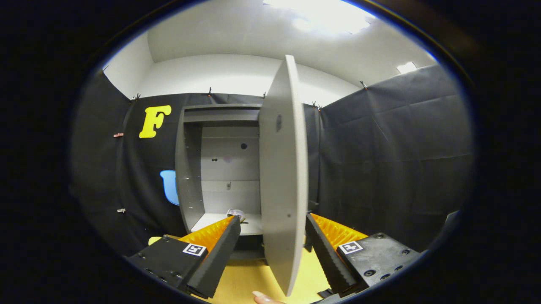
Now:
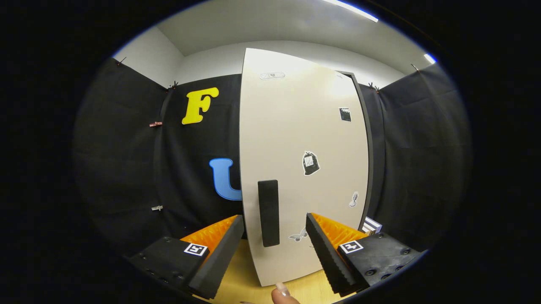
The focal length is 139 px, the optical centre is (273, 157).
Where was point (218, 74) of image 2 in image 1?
[173, 91]
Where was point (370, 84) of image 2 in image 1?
[313, 103]
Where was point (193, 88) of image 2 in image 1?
[151, 103]
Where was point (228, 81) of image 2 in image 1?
[180, 100]
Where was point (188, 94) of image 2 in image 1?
[146, 109]
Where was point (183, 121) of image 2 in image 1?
[140, 135]
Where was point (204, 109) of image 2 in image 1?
[158, 126]
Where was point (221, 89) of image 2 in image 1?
[173, 107]
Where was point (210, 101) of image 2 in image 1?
[163, 118]
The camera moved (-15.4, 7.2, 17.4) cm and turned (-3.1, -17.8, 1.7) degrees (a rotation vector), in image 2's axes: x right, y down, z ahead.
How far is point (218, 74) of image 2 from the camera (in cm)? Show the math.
Same point in image 1: (173, 91)
Lens distortion: too large to triangulate
Depth by eye ≈ 89.0 cm
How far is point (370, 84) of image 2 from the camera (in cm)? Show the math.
Same point in image 1: (313, 103)
Lens distortion: too large to triangulate
Depth by eye ≈ 91.9 cm
